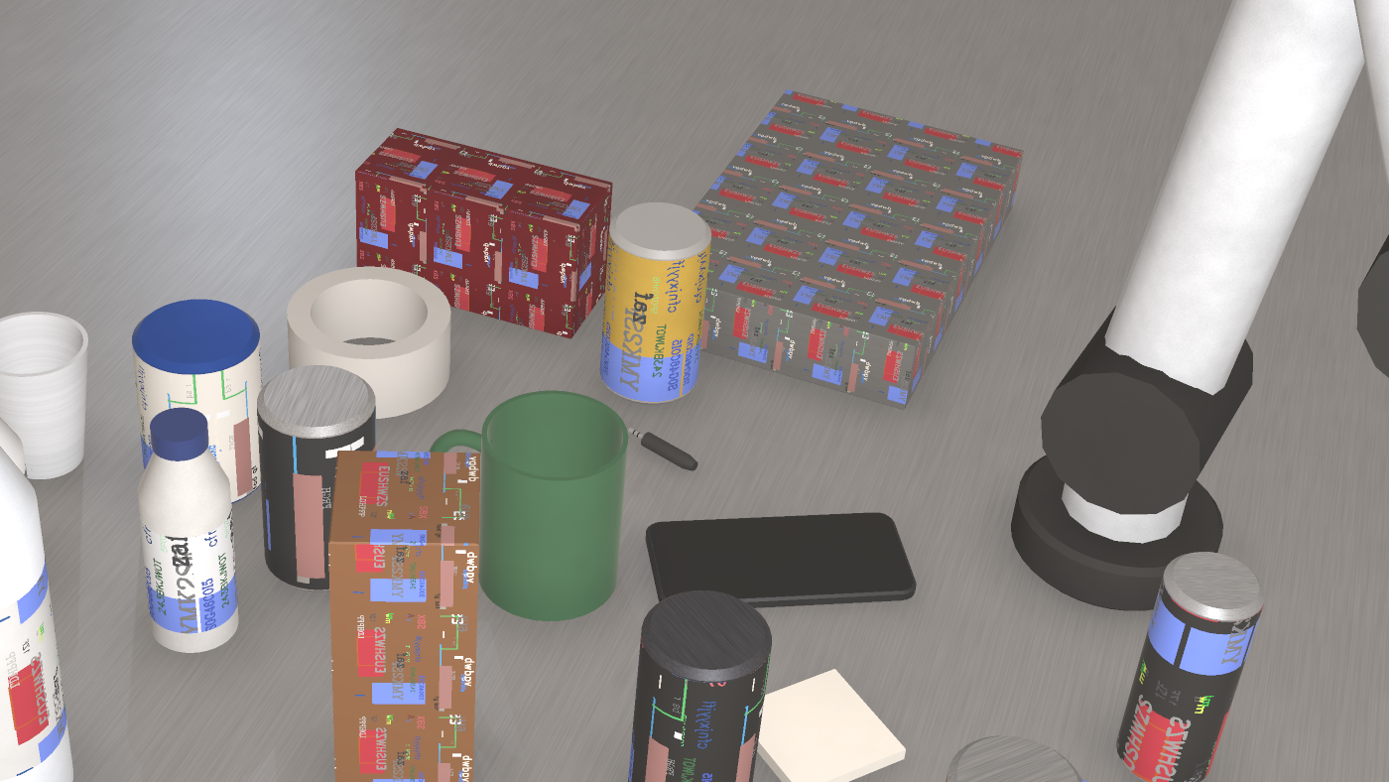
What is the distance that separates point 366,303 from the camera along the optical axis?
1.44 m

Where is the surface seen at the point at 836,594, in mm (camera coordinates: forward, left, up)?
(1270, -85, -122)

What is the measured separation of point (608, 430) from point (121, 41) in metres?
0.74

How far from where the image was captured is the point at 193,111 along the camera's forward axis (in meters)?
1.68

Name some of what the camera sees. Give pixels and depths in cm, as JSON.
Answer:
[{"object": "tile", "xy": [823, 732], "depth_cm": 117.8}]

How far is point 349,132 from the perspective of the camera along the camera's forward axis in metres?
1.67

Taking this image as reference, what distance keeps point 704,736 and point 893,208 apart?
58.0 centimetres

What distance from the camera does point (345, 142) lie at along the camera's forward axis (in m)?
1.66

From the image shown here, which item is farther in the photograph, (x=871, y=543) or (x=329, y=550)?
(x=871, y=543)

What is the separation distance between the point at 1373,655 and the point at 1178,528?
0.447 feet

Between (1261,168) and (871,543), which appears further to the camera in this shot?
(871,543)

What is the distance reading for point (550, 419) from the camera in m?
1.25

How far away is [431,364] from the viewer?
1383 mm

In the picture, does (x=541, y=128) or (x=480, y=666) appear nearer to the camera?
(x=480, y=666)

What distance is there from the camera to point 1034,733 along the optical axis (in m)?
1.20

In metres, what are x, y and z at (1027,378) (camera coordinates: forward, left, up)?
(1.477, -0.231, 0.009)

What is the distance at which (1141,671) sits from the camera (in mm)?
1149

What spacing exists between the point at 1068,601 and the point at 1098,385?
5.95 inches
